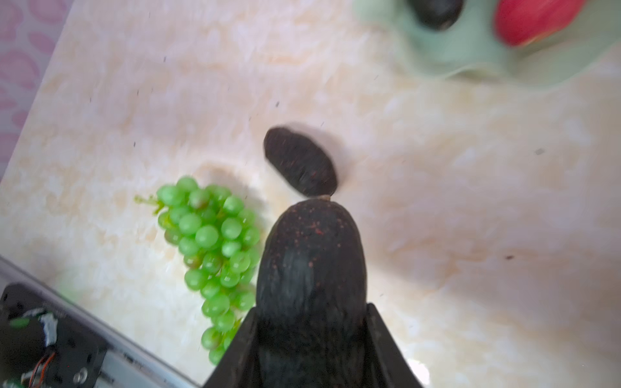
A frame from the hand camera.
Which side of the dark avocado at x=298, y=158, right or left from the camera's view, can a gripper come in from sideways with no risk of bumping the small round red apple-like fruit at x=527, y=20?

left

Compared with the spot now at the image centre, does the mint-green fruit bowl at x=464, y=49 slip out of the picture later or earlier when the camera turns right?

later

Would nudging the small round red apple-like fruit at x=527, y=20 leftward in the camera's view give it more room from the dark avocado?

no

